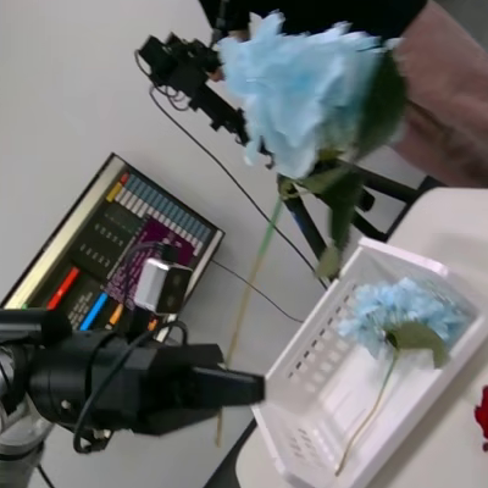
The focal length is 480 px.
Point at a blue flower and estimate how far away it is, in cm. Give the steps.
Position in the image: (370, 317)
Edge pixels: (338, 324), (458, 308)
Span in pixels = √((458 − 338)² + (324 − 308)²) = 121 px
True span ≈ 18.4 cm
Depth = focal length × true span / span in pixels = 480 × 18.4 / 121 = 73.0 cm
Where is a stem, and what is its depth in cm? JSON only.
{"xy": [351, 442], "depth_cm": 75.5}
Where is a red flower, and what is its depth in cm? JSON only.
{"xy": [484, 415], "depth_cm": 51.3}
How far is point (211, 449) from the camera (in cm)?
264.7
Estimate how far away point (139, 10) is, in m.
2.116
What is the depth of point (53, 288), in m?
2.025
